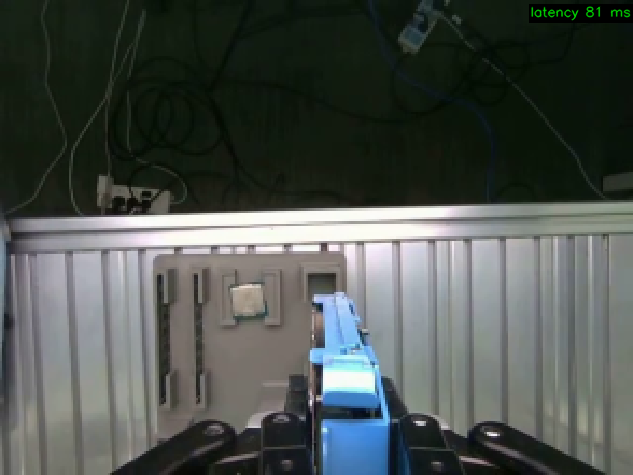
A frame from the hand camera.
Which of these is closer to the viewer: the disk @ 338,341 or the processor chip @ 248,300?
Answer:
The disk, by the look of it.
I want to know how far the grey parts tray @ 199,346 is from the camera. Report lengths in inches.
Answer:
Its depth is about 16 inches.
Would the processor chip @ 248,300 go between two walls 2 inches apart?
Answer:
Yes.
